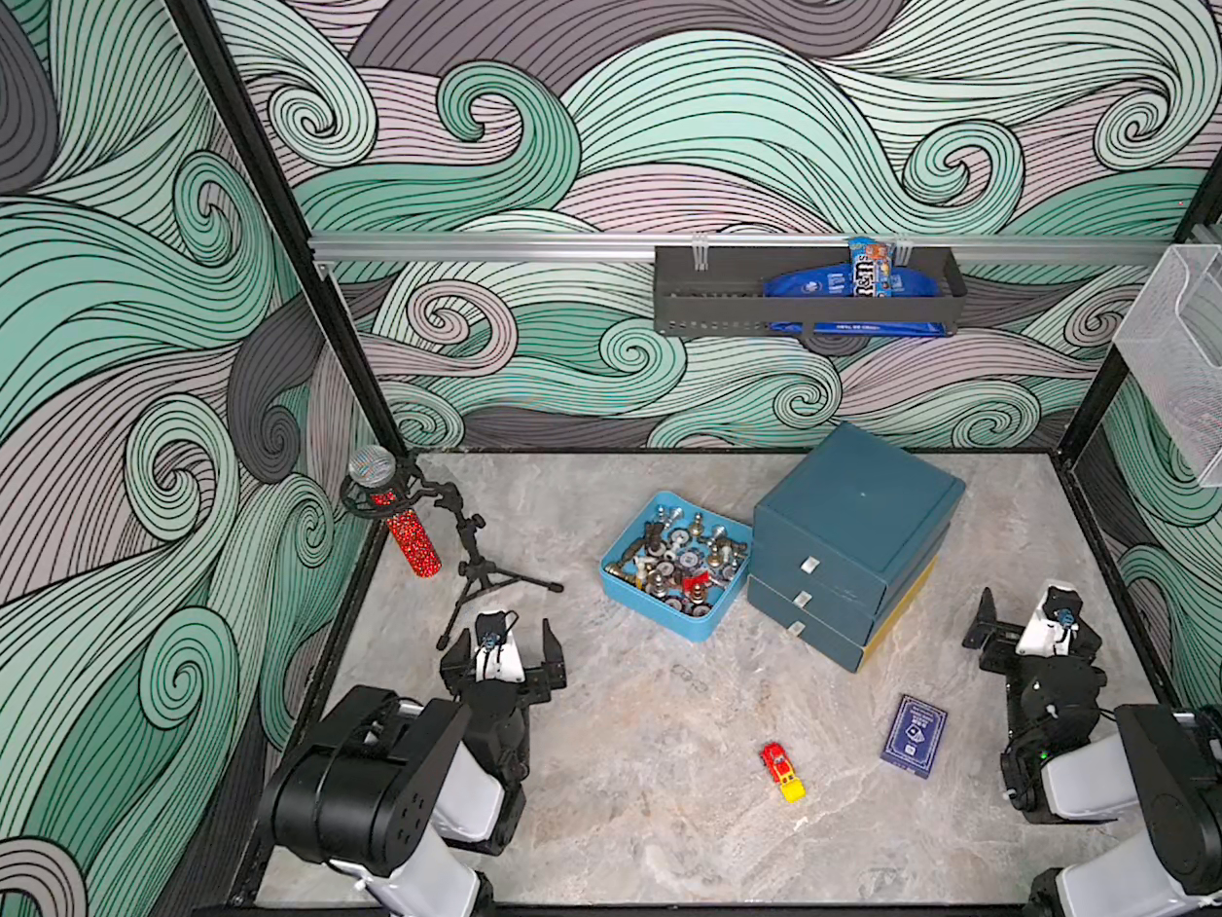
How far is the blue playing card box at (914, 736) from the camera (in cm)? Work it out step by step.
Edge pixels: (904, 770), (924, 701)
Actual size ≈ 9.2 cm
Size in pixels = √((924 − 904)² + (770 − 701)²) = 72 px
Focal length ≈ 710 px
Distance = focal length × actual size ÷ size in pixels = 710 × 9.2 ÷ 72 = 90.7 cm
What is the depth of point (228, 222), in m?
0.846
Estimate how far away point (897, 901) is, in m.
0.791
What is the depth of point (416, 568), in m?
0.981
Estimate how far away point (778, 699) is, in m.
0.944
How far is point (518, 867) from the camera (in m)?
0.811
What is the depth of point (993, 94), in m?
0.842
